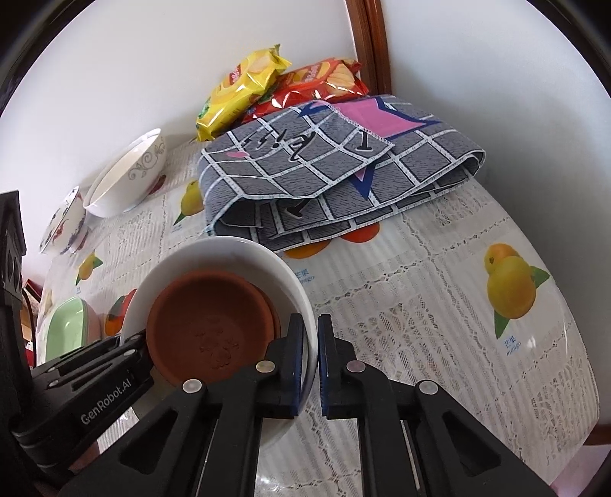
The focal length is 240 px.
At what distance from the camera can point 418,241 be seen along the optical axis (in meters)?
0.174

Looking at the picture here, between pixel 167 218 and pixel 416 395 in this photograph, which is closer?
pixel 416 395

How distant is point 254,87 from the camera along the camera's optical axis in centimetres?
25.4

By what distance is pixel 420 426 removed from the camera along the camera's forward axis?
52 mm

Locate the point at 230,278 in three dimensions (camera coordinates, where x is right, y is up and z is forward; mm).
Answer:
(-45, -10, 126)

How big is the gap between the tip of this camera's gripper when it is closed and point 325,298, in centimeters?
4.1

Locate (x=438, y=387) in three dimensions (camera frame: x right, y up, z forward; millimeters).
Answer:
(43, -42, 62)

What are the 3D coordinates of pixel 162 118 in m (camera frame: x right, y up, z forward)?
(-0.305, 0.293, 0.347)

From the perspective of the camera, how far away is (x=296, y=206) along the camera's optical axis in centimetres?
19.0

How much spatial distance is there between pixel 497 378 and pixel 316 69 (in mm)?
427

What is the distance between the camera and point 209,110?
0.285m

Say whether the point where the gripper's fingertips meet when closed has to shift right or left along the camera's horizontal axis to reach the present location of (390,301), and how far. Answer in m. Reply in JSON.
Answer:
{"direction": "right", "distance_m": 0.055}

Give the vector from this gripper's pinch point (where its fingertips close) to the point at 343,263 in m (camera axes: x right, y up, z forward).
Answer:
(0.024, 0.034, 0.049)

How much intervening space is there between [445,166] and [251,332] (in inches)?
7.37

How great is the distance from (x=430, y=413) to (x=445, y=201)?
0.618 feet

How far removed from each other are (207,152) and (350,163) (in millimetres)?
156

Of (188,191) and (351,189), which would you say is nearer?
(351,189)

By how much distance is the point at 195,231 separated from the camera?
23.2cm

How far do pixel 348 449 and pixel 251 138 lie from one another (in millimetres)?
297

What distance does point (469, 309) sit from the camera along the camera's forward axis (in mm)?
139

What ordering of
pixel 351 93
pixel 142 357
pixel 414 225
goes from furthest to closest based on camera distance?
pixel 351 93, pixel 414 225, pixel 142 357

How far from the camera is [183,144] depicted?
0.388 meters

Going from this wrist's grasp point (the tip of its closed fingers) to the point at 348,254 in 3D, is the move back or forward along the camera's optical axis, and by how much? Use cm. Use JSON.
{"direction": "forward", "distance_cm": 5.2}

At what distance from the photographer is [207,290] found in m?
0.127

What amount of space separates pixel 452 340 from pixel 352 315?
2.90 inches

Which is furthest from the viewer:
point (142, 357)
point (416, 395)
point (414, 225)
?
point (414, 225)

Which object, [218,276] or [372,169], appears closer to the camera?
[218,276]
